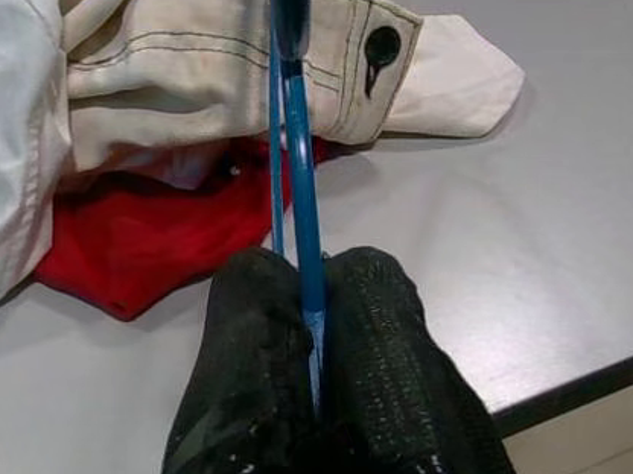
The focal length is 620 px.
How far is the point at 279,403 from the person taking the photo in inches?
2.38

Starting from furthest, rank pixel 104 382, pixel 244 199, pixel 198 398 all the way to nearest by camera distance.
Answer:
pixel 244 199 > pixel 104 382 > pixel 198 398

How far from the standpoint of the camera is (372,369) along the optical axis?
0.218 feet

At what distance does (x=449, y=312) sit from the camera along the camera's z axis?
0.22m

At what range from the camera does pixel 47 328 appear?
0.639 ft

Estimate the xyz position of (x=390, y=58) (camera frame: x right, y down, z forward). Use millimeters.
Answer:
(31, -75, 261)

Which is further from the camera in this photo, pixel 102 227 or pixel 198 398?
pixel 102 227

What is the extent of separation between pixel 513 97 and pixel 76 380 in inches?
10.14

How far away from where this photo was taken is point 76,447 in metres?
0.17

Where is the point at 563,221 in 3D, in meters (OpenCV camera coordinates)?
(0.101, -0.007, 0.260)

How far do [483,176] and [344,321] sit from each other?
219 mm

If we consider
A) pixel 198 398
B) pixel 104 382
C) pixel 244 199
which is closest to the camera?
pixel 198 398

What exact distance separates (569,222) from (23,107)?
8.37 inches

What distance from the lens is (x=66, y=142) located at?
0.673ft

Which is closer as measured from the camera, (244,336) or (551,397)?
(244,336)

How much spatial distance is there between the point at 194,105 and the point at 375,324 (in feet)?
0.54

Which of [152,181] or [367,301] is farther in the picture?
[152,181]

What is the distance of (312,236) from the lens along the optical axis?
0.08 metres

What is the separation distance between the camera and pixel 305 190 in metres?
0.08

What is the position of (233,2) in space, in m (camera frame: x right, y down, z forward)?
(-0.029, -0.083, 0.216)

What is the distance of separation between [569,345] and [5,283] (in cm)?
19.0

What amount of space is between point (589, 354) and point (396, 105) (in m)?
0.15

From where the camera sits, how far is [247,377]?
0.206ft
